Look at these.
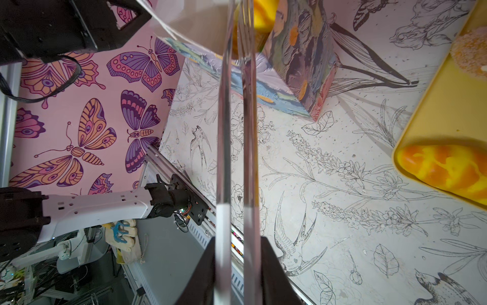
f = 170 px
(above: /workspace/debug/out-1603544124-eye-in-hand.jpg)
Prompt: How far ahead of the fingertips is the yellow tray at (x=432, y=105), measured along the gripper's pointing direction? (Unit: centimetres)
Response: ~20.9 centimeters

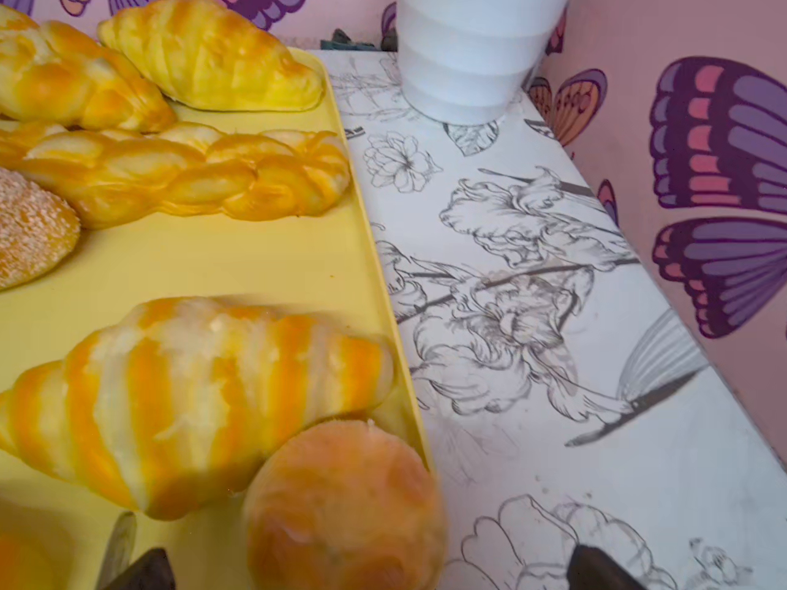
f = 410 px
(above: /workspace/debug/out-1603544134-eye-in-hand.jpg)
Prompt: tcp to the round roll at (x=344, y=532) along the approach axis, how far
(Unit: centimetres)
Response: ~2.5 centimeters

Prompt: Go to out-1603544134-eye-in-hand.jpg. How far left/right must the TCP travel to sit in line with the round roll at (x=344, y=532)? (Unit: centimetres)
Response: 1.0 centimeters to the left

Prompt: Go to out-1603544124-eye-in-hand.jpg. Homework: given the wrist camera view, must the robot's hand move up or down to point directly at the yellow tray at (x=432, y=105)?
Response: up

